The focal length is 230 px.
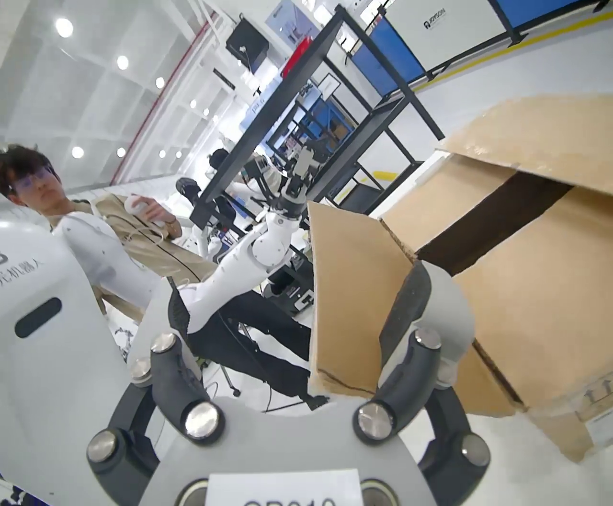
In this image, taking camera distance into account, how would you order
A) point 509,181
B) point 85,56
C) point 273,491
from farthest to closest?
point 85,56
point 509,181
point 273,491

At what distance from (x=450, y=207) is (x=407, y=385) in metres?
0.250

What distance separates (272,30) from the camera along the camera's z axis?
8.891ft

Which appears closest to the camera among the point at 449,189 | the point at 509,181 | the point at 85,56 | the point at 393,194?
the point at 509,181

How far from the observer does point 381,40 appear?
2645 mm

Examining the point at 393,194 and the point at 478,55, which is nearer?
the point at 393,194

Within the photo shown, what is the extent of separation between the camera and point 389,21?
2389 millimetres

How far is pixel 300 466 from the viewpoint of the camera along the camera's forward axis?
62 mm

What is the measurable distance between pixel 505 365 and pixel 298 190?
402 millimetres

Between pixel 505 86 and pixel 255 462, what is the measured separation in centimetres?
258.2

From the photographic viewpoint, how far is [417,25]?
2.251m

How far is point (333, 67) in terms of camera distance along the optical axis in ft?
3.043

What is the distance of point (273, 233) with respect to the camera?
517mm

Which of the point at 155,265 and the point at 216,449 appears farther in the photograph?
the point at 155,265

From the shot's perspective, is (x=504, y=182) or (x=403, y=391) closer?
(x=403, y=391)

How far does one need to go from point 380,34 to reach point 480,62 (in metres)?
1.218

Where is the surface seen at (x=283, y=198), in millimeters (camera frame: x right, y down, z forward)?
(-32, -117, 475)

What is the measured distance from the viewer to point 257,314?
3.425 ft

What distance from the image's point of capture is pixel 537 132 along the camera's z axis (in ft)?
0.673

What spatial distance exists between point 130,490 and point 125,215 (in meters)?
1.019

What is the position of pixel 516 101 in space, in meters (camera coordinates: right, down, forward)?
(0.280, -0.200, 0.265)

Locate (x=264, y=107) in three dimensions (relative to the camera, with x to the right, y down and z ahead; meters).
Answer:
(-0.114, -0.493, 0.743)

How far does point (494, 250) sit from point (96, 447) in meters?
0.267
